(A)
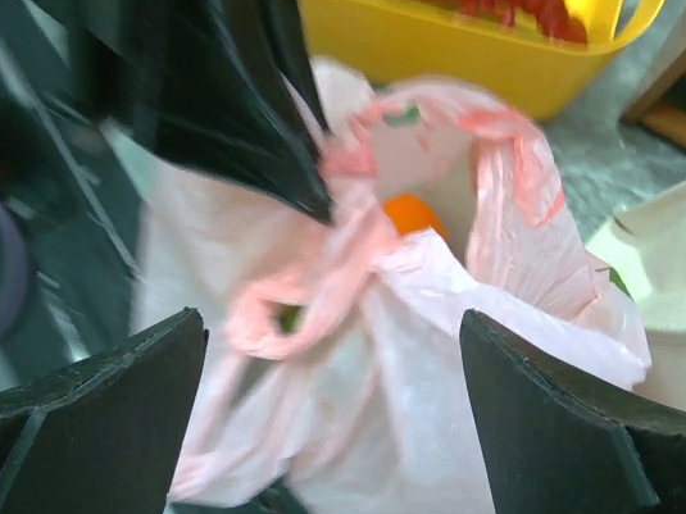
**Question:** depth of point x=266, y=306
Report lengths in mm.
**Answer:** 218

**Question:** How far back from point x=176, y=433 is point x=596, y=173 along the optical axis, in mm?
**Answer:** 286

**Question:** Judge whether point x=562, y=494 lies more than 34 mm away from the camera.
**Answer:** Yes

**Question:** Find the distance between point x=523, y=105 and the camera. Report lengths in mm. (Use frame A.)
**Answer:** 394

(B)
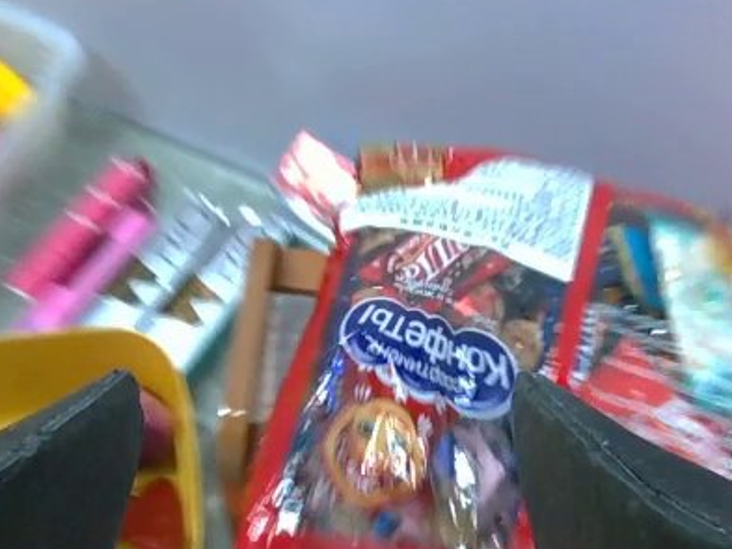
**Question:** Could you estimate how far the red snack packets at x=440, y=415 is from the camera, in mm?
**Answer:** 256

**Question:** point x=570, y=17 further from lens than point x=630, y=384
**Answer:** Yes

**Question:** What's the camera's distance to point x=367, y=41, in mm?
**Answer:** 550

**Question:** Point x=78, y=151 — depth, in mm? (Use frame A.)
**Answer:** 441

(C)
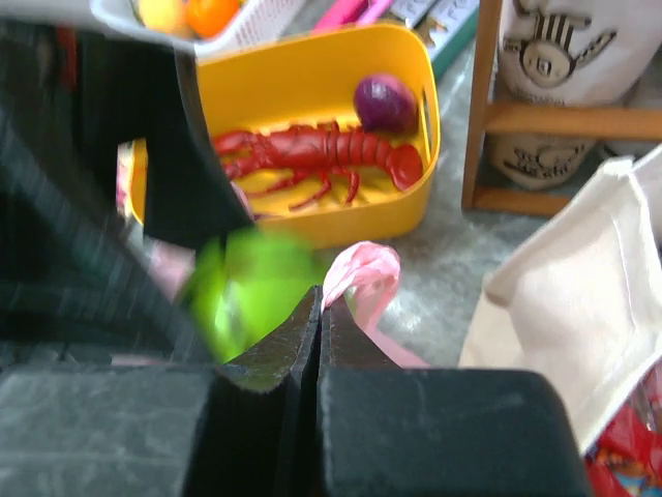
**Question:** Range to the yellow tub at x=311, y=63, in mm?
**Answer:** 453

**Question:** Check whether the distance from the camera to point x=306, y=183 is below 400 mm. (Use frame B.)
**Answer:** No

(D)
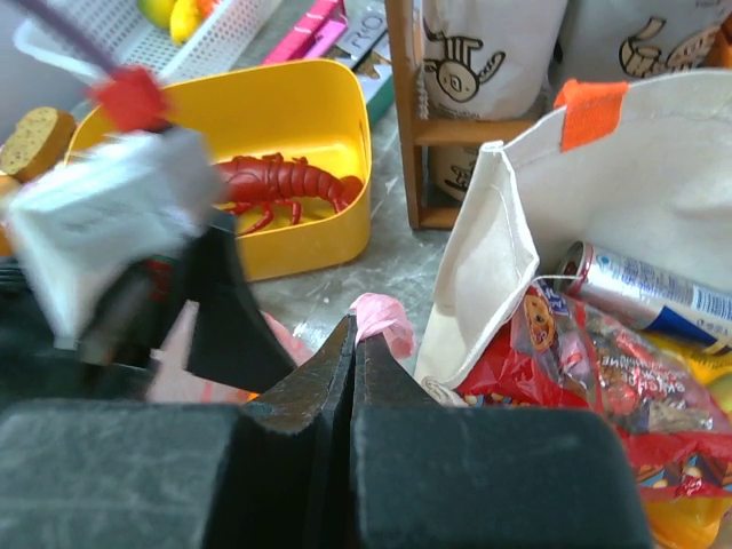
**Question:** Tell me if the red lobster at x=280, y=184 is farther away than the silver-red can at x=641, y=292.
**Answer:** Yes

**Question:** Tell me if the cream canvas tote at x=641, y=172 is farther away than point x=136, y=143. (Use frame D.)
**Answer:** Yes

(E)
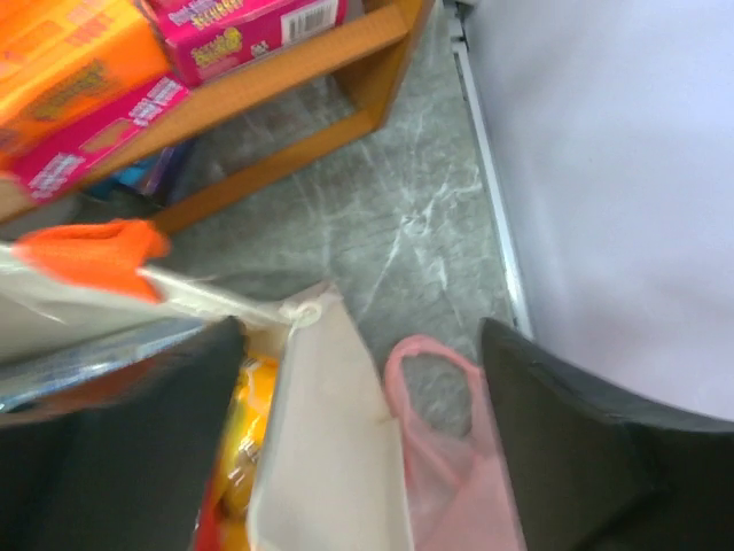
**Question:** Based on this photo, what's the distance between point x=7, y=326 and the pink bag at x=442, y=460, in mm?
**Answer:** 334

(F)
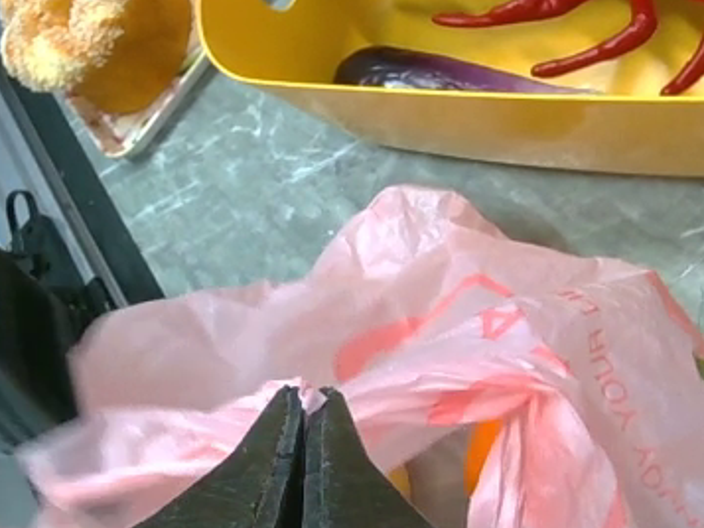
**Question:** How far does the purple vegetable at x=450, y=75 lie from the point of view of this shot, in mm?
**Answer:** 383

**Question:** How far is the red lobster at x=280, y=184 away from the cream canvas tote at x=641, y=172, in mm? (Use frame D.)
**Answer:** 333

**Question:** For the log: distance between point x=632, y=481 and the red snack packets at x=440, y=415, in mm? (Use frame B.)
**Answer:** 169

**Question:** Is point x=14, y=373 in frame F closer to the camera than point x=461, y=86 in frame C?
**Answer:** Yes

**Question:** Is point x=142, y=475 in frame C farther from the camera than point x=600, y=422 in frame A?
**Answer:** No

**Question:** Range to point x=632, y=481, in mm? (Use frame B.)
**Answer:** 89

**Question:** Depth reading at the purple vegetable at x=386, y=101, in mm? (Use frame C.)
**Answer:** 437

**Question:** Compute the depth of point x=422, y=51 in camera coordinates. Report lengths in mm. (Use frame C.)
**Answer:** 390

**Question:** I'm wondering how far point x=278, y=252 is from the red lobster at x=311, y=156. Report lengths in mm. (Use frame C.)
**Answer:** 266

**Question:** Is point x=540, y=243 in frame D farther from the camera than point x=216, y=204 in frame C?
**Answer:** Yes

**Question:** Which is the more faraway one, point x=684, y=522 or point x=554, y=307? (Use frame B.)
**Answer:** point x=554, y=307

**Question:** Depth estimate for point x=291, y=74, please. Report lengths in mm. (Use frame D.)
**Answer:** 485

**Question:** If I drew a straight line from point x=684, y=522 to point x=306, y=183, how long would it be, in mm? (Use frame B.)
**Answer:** 570

